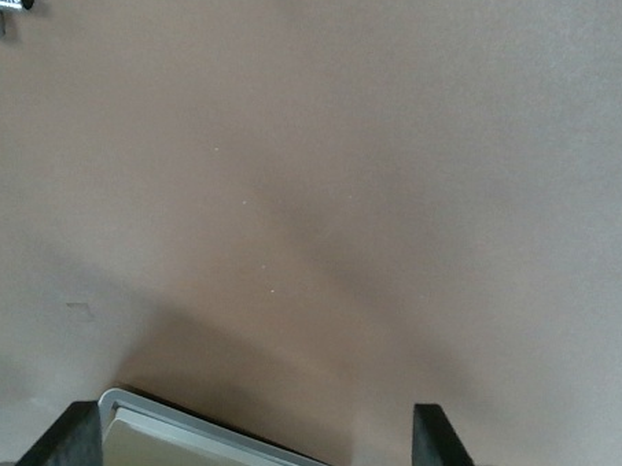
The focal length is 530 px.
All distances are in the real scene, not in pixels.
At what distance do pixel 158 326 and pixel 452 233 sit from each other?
0.844 ft

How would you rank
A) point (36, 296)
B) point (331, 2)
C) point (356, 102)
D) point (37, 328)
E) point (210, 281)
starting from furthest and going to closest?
point (37, 328) → point (36, 296) → point (210, 281) → point (356, 102) → point (331, 2)

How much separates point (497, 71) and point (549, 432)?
0.361m

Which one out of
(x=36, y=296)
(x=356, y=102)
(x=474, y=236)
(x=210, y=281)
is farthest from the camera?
(x=36, y=296)

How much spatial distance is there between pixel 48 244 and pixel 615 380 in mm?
457

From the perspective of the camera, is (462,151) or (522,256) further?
(522,256)

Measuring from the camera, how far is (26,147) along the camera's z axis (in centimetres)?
34.0

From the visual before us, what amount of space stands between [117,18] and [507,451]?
50.0 centimetres

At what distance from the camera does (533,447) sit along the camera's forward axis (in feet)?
1.673

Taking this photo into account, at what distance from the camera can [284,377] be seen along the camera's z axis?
47.9 cm

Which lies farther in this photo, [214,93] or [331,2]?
[214,93]

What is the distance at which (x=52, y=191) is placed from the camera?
14.28 inches

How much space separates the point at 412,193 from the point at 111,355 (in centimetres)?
32.4

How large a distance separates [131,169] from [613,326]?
35.6cm

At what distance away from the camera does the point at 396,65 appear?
279 millimetres

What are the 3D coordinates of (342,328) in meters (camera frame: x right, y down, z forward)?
(0.025, 0.076, 0.425)

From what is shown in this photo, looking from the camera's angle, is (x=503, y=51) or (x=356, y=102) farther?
(x=356, y=102)

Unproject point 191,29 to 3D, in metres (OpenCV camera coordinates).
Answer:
(-0.063, -0.107, 0.277)

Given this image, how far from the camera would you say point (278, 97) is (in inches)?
11.73

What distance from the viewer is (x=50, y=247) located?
0.400 metres

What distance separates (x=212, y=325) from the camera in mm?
441

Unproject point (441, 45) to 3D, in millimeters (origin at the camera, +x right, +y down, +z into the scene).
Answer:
(65, -94, 270)

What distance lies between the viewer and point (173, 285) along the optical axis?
413 millimetres
